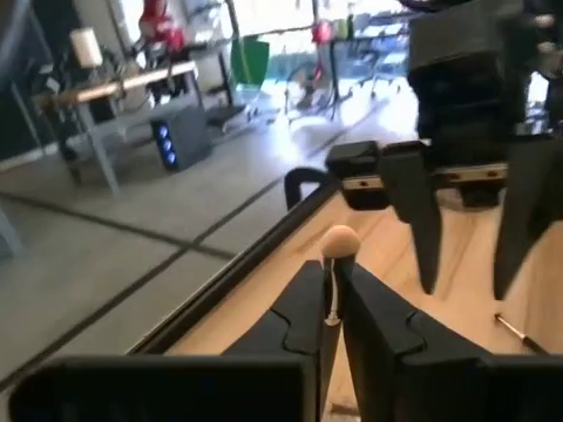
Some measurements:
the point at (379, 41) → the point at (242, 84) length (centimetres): 165
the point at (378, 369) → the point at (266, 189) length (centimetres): 288
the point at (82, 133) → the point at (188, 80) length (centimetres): 115
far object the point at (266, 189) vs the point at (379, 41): point at (379, 41)
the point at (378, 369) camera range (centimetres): 7
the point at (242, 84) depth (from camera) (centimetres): 460
